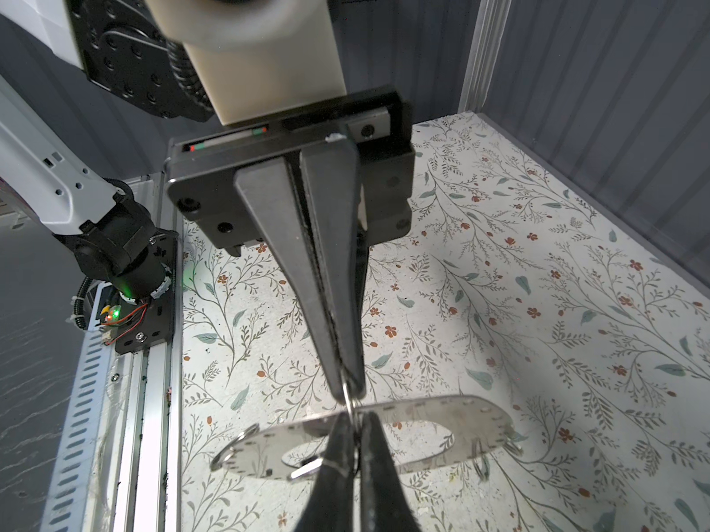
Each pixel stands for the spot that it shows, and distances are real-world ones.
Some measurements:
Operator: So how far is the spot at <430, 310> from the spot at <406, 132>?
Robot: 32.6 centimetres
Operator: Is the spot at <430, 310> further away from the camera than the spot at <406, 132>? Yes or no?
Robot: yes
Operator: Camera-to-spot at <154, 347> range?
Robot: 41.2 centimetres
